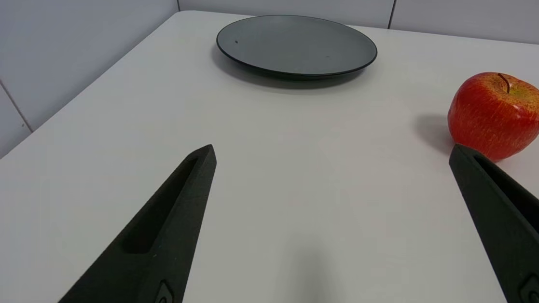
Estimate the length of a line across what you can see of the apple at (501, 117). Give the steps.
Actual size ≈ 7.6 cm
Edges: (455, 94), (536, 135)
Apparent size = √((536 - 455)² + (135 - 94)²) = 91 px
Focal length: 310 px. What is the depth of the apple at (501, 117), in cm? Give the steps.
Depth = focal length · actual size / apparent size = 310 · 7.6 / 91 = 25.9 cm
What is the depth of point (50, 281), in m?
0.18
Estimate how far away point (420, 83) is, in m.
0.42
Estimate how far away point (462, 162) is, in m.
0.11
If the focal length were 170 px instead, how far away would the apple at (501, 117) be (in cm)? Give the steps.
Depth = focal length · actual size / apparent size = 170 · 7.6 / 91 = 14.2 cm
